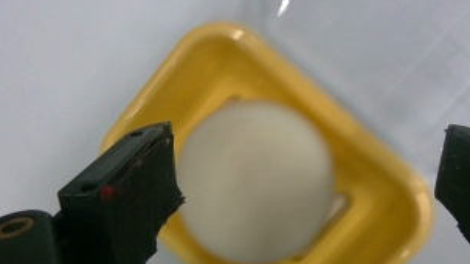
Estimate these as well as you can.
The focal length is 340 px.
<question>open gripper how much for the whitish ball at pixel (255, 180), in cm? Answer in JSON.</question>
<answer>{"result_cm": 6.5}</answer>
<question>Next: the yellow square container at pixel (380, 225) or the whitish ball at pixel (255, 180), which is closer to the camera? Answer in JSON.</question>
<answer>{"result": "whitish ball"}</answer>
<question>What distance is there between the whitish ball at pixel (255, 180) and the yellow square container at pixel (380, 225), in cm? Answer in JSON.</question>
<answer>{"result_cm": 6.7}</answer>
